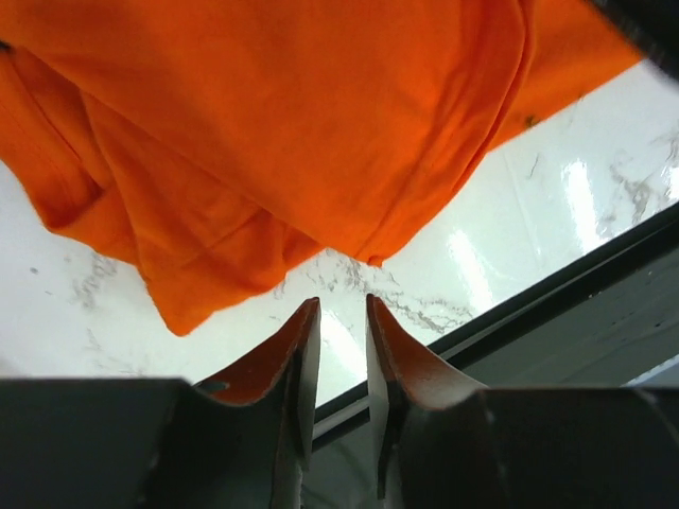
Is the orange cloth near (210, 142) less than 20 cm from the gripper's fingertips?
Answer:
yes
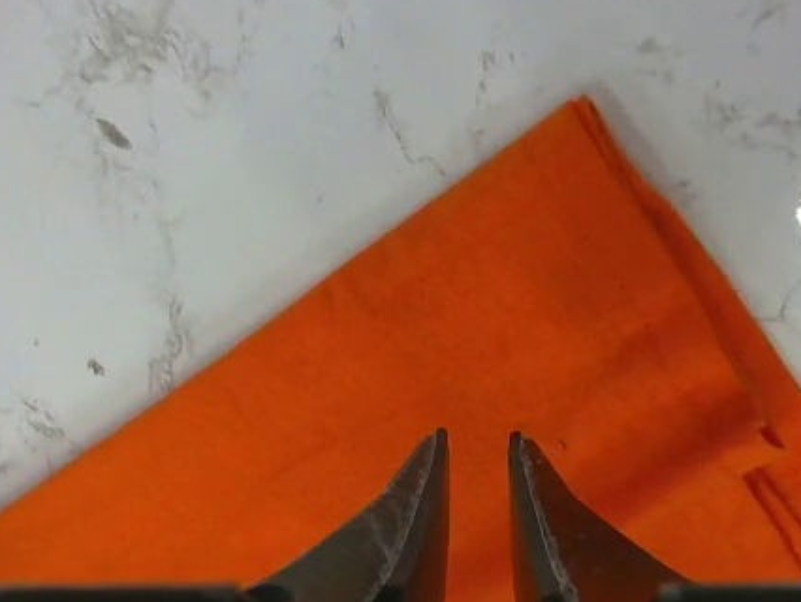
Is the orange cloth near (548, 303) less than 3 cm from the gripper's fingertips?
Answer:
no
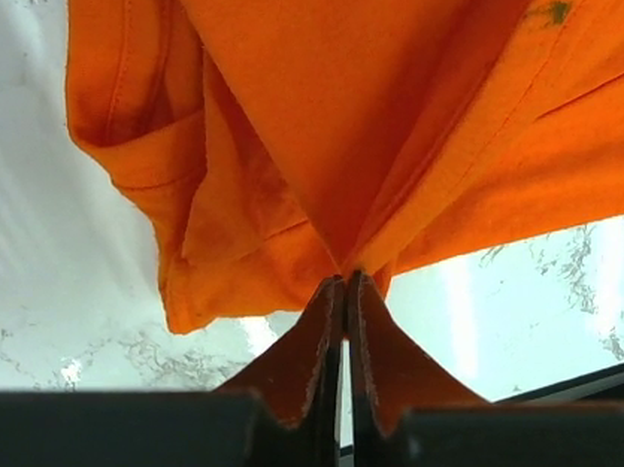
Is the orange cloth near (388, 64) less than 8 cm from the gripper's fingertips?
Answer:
yes
